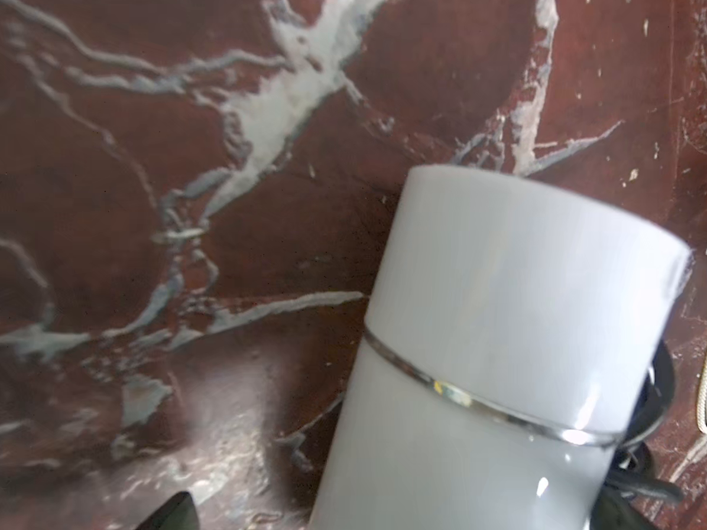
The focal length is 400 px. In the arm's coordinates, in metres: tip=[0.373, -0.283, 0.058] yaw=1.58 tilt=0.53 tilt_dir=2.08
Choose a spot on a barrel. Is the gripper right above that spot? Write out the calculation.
Barrel: pixel (502, 328)
Spot straight below the gripper: (393, 506)
Error right in the picture: about 0.013 m
Error up in the picture: about 0.045 m
Picture right, in the arm's axes = (cos(yaw), sin(yaw)) = (cos(1.58), sin(1.58)) = (-0.009, 1.000)
Picture up, in the arm's axes = (-sin(yaw), cos(yaw)) = (-1.000, -0.009)
Move = error right * picture right + error up * picture up = 0.013 * (-0.009, 1.000) + 0.045 * (-1.000, -0.009) = (-0.045, 0.013) m
New position = tip + move = (0.373, -0.283) + (-0.045, 0.013) = (0.328, -0.270) m
Length of the move = sqrt((-0.045)^2 + 0.013^2) = 0.047 m
Lined up (within 0.02 m)? 0.047 >= 0.02, so no
